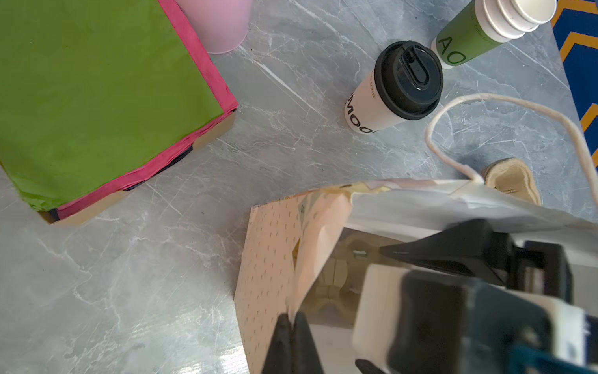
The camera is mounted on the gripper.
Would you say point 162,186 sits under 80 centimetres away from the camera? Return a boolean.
True
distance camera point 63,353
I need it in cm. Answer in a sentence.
The scene depth at point 63,353 is 27 centimetres.
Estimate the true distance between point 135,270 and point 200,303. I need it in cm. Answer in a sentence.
Measured point to point, point 135,270 and point 200,303 are 8 centimetres apart.
